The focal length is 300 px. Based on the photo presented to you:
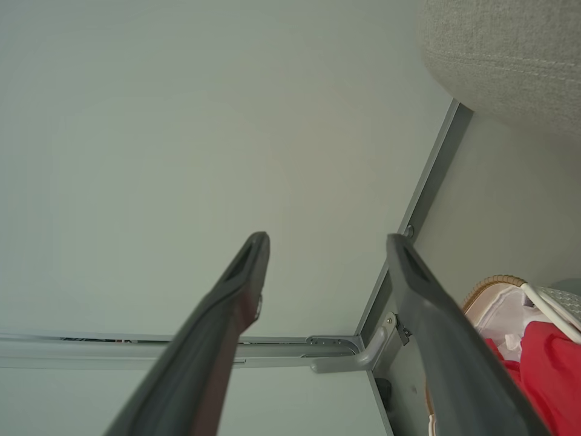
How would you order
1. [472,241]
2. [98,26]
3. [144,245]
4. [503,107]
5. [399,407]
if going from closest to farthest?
[503,107] → [98,26] → [472,241] → [144,245] → [399,407]

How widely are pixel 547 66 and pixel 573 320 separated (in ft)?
0.85

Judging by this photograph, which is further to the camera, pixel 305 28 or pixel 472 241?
pixel 472 241

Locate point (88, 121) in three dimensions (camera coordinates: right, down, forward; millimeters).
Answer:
(-362, -174, 556)

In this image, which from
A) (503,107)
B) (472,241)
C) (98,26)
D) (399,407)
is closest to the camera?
(503,107)

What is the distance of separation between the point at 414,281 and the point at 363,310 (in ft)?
2.89

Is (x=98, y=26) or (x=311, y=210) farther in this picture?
(x=311, y=210)

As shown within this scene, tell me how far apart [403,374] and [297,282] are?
0.39 m

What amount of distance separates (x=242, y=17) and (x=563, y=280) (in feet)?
2.20

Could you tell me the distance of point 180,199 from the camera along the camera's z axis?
0.66 m

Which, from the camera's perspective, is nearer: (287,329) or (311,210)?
(311,210)

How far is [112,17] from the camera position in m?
0.49

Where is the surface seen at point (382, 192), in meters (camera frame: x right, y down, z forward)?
(0.223, -0.060, 0.697)

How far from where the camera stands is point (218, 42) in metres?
0.52

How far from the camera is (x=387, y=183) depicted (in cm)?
68.6

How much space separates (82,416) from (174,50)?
759 mm

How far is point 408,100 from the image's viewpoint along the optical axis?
59.4 centimetres

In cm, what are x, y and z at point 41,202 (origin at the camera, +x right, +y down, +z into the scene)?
(-49.4, -3.1, 61.8)

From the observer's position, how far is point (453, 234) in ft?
2.15

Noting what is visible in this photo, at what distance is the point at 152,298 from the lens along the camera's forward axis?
2.559ft

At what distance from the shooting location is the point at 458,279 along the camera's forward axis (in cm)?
62.3

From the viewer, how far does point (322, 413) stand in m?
0.70

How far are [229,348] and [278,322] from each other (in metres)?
0.85
